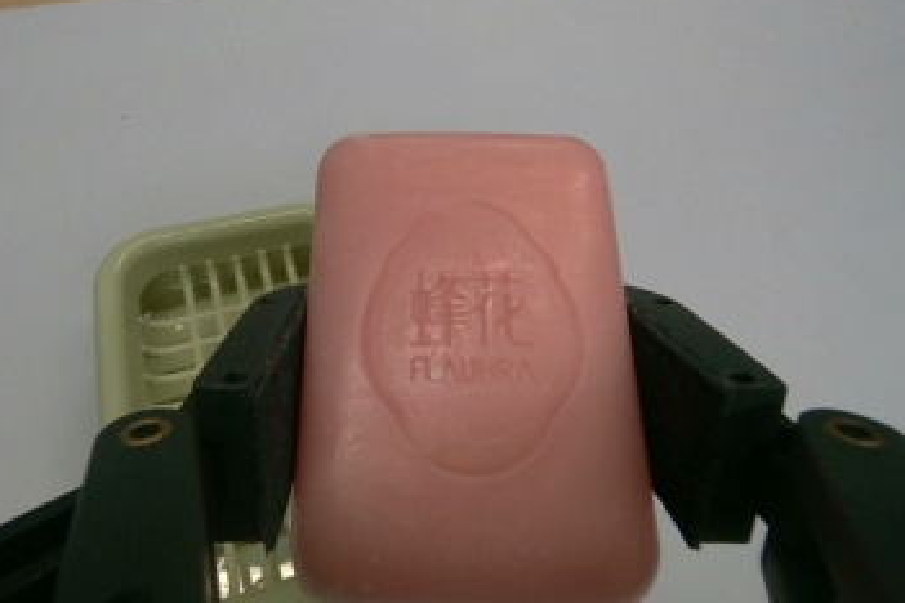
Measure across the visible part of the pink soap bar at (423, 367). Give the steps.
True span: about 4.6 cm
Endpoints: (305, 367), (632, 367)
Span in the image = 632 - 305 = 327 px
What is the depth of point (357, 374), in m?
0.074
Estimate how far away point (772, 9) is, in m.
0.339
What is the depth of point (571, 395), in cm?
7.4
